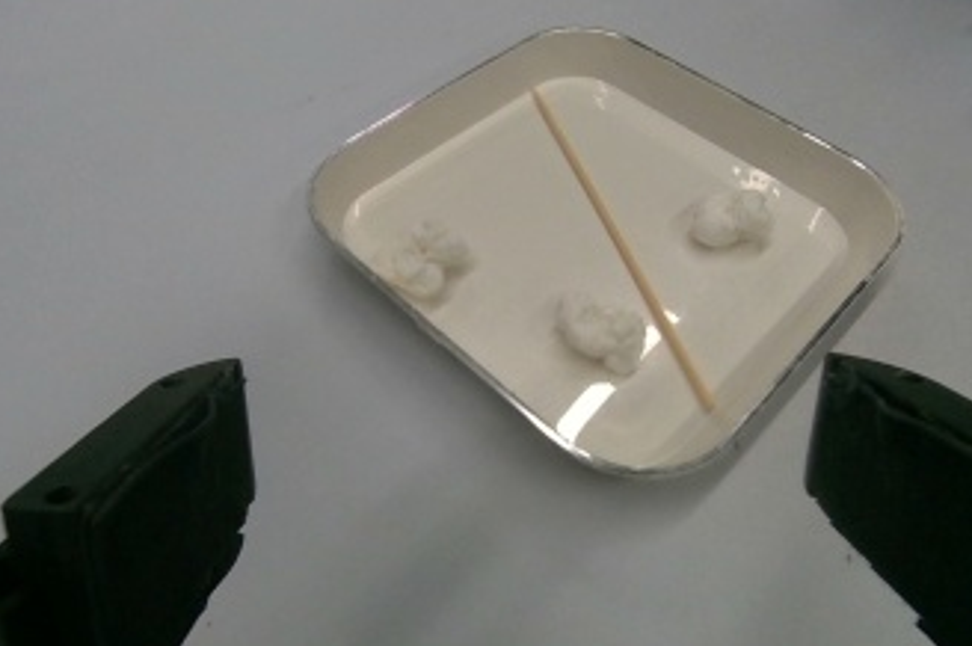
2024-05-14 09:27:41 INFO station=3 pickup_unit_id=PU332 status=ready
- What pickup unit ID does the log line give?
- The log line gives the pickup unit ID as PU332.
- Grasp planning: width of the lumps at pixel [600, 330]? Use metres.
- 0.023 meters
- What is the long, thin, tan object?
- A thin wooden stick
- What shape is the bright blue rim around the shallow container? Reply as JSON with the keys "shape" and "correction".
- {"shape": "square with rounded corners", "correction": "The rim is not bright blue; it is a silvery metallic colour."}
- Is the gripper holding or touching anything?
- No, the gripper's jaws are open and not holding or touching anything.
